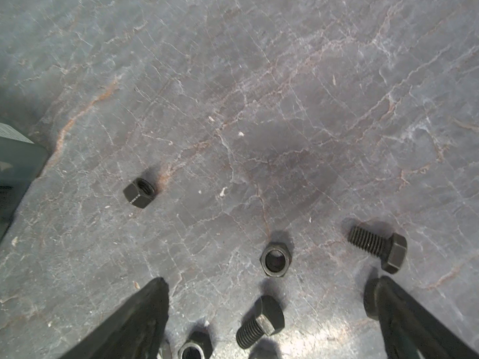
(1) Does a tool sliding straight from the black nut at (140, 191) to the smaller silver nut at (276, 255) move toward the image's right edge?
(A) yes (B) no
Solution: A
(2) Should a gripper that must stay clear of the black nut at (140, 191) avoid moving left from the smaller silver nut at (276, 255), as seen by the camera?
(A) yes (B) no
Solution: A
